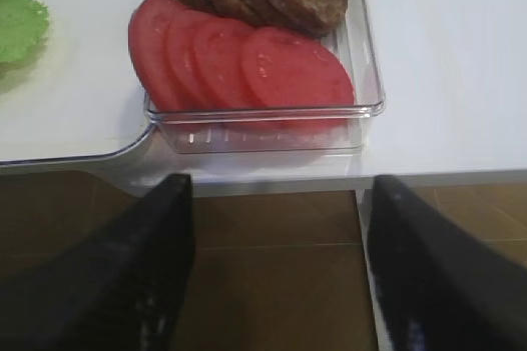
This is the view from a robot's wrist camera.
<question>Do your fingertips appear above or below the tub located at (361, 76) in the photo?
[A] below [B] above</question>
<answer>A</answer>
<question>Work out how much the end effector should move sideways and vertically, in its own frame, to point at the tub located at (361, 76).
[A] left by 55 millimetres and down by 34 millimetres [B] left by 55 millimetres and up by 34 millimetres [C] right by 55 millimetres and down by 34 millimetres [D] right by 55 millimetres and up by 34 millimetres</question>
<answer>C</answer>
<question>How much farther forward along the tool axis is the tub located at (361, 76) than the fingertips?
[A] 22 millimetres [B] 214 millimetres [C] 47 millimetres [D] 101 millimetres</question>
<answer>B</answer>
